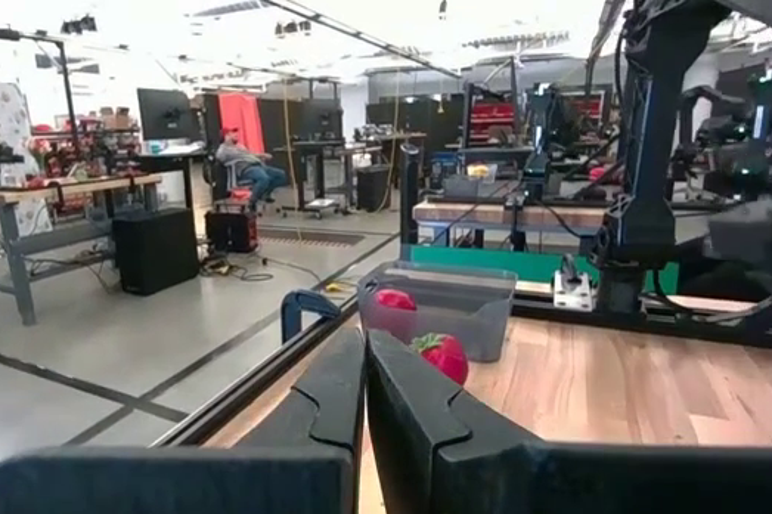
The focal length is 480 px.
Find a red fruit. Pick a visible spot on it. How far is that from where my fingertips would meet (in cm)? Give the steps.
Where the fingertips would meet: pixel (367, 353), depth ≈ 11.0 cm
Red fruit: pixel (440, 347), depth ≈ 49.0 cm
Ahead = object depth - fingertip depth = 49.0 - 11.0 = 38.0 cm
Right of the fingertips ≈ 11.0 cm
Down from the fingertips ≈ 6.1 cm
Total distance = √(ahead² + right² + down²) = √(38.0² + 11.0² + 6.1²) = 40.0 cm
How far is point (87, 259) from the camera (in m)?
3.738
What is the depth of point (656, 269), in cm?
62.8
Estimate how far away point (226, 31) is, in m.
5.364
